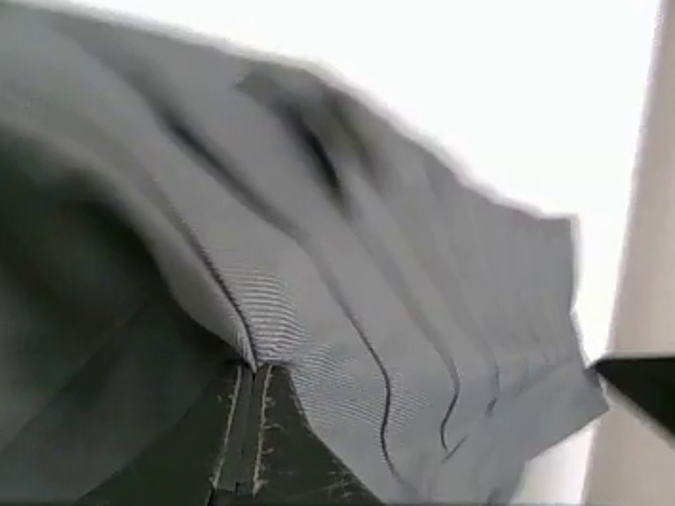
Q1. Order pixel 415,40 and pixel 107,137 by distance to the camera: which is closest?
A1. Pixel 107,137

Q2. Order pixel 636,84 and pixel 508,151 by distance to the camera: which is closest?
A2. Pixel 508,151

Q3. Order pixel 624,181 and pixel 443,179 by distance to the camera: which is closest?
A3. Pixel 443,179

